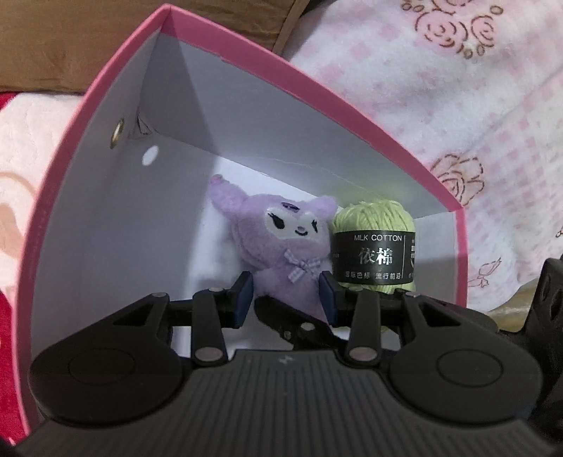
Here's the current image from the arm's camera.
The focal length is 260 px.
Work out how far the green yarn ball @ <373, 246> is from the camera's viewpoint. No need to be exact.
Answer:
Approximately 195 millimeters.
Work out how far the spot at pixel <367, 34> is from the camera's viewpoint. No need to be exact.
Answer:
Approximately 149 millimeters.
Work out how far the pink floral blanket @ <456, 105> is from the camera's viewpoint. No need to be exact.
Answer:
Approximately 167 millimeters.
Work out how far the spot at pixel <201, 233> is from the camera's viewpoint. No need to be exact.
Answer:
Approximately 181 millimeters.
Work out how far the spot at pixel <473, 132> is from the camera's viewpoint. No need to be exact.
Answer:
Approximately 179 millimeters.
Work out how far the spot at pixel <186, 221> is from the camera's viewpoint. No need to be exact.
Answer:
Approximately 176 millimeters.
